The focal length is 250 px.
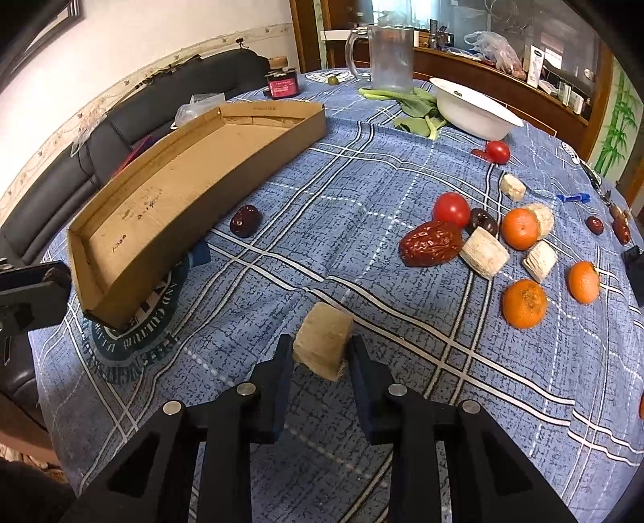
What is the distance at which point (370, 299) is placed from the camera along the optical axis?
0.14 metres

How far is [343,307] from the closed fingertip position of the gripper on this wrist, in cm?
2.6

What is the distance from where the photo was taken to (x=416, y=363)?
0.12m

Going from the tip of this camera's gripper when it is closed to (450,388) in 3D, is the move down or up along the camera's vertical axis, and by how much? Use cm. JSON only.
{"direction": "down", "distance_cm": 2.4}

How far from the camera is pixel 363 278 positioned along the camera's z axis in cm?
15.1

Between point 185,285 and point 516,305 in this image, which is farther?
point 185,285

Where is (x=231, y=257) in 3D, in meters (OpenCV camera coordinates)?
(-0.063, -0.015, 0.171)

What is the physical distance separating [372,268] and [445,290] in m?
0.05

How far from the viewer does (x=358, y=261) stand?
0.521 feet

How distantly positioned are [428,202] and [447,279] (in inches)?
2.88

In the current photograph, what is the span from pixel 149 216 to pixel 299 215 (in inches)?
6.61

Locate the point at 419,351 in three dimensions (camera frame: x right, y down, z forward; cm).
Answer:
(5.6, 4.1, 12.3)

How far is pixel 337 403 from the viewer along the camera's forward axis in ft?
0.38

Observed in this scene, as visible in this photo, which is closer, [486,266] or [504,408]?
[504,408]

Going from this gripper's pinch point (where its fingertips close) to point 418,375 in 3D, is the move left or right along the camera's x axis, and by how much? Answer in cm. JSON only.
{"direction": "right", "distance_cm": 5.2}

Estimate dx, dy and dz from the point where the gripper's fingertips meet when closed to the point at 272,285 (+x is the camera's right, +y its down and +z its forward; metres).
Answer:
(-0.030, -0.032, 0.025)

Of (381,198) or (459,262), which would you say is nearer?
(459,262)

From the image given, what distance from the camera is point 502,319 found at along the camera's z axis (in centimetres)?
12.6

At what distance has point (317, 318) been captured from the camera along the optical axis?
11.6 centimetres

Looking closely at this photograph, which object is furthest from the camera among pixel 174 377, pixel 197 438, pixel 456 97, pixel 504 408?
pixel 456 97

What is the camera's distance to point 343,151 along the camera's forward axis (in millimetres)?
239

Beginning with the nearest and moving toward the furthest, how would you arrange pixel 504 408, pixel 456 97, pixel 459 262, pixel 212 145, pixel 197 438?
pixel 197 438 → pixel 504 408 → pixel 459 262 → pixel 456 97 → pixel 212 145

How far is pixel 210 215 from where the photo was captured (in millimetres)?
180

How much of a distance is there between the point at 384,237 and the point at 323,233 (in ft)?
0.14

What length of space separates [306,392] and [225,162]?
0.25 metres

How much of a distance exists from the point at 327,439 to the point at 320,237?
0.418ft

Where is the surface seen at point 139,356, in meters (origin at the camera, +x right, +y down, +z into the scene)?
(-0.123, 0.054, 0.131)
